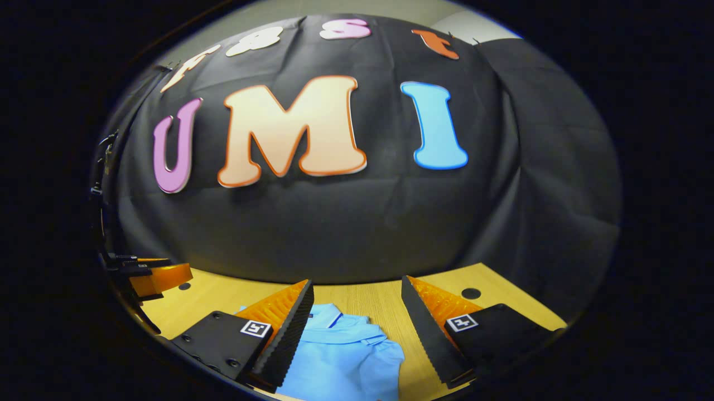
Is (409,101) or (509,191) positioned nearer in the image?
(409,101)

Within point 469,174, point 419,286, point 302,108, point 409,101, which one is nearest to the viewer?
point 419,286

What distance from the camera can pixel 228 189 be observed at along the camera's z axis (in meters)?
0.356

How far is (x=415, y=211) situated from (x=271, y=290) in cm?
46.9

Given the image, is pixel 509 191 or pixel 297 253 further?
pixel 509 191

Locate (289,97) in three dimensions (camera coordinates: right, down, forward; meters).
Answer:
(-0.166, -0.300, 0.336)

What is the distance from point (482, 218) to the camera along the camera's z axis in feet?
1.550

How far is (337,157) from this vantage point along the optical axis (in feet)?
1.242

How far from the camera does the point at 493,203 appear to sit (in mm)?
477

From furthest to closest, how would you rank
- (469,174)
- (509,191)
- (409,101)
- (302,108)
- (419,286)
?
(509,191)
(469,174)
(409,101)
(302,108)
(419,286)

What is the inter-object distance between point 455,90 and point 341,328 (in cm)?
78.4

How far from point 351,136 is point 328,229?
0.248 m

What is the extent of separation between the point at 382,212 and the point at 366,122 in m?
0.244

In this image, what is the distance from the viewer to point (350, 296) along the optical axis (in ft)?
1.332

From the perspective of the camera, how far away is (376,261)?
0.443 m

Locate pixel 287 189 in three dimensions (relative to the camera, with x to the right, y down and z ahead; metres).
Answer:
(-0.157, -0.041, 0.377)

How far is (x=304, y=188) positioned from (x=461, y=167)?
1.340ft

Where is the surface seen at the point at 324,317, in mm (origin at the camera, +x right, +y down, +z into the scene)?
(-71, 279, 312)

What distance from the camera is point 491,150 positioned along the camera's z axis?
42.5cm

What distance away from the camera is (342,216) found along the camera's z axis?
40.5 cm

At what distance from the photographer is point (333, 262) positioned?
0.432m

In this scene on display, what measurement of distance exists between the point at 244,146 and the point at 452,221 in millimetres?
580

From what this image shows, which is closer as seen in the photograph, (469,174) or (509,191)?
(469,174)
